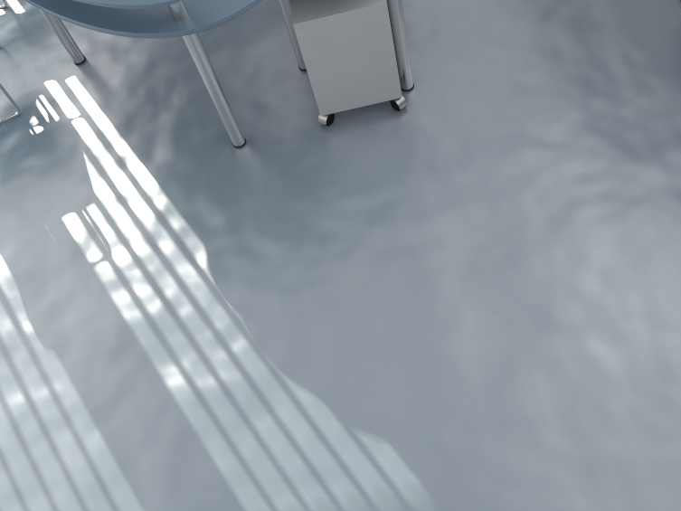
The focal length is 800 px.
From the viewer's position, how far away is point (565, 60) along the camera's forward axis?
3.38 metres

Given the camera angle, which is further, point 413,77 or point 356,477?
point 413,77

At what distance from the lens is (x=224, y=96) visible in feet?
10.4

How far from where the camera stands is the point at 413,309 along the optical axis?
294cm

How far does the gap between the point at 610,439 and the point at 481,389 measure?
1.42 feet

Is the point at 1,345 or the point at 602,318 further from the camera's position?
the point at 1,345

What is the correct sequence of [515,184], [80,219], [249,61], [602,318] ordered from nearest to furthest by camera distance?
1. [602,318]
2. [515,184]
3. [80,219]
4. [249,61]

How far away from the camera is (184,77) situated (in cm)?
371

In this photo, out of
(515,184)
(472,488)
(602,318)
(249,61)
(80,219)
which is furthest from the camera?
(249,61)

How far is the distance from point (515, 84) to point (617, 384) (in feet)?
4.39

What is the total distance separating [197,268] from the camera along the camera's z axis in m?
3.19

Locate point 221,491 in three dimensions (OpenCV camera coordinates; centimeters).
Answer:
(-41, 80, 274)

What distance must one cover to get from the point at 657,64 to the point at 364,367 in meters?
1.74

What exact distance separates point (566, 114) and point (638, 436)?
1.31m

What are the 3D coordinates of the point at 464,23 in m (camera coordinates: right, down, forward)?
(0.55, -1.04, 3.57)

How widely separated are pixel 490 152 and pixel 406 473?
1.31 meters

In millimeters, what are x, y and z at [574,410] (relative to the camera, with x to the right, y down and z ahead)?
(769, 507, 2674)

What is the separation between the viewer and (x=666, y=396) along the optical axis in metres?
2.65

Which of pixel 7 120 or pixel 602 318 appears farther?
pixel 7 120

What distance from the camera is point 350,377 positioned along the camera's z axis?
286cm

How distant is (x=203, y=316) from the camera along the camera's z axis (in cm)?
308

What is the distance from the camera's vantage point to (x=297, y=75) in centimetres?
359

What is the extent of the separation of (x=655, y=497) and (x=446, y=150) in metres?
1.49
